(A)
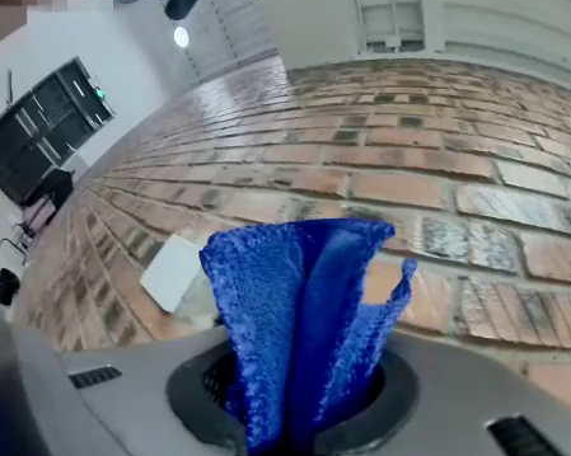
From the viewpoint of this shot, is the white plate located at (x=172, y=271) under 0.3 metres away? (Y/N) Y
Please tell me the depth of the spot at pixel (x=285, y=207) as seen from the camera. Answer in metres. 0.239
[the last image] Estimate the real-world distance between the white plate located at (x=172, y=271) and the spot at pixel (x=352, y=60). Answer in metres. 1.062
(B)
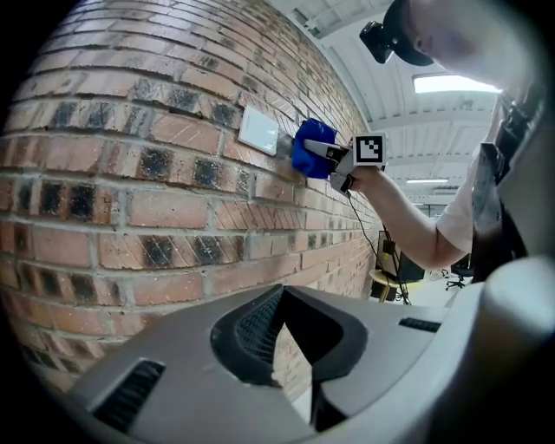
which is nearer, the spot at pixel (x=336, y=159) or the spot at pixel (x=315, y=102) spot at pixel (x=336, y=159)
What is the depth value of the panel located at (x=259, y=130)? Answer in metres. 0.238
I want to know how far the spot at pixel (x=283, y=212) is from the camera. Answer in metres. 0.308
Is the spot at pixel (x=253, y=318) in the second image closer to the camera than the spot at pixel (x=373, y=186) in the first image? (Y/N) Y
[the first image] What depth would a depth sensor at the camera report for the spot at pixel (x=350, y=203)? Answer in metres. 0.206
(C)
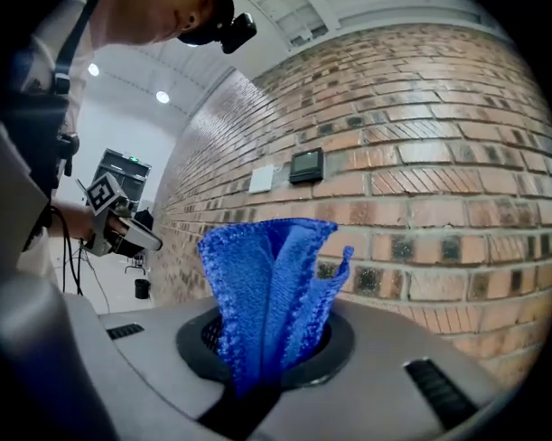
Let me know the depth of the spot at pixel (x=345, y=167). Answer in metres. 0.277
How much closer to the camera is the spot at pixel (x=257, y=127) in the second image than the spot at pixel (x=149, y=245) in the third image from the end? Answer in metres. 0.070
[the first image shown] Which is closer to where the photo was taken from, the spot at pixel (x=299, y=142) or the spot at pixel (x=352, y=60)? spot at pixel (x=299, y=142)
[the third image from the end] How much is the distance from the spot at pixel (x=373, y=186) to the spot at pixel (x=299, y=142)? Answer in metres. 0.177
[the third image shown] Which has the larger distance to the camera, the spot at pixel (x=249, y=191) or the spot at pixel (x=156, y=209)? spot at pixel (x=156, y=209)
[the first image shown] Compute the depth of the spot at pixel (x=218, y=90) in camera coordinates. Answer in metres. 1.275
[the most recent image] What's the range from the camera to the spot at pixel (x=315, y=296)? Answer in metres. 0.067
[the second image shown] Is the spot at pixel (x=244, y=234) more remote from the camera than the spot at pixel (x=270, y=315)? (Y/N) Y
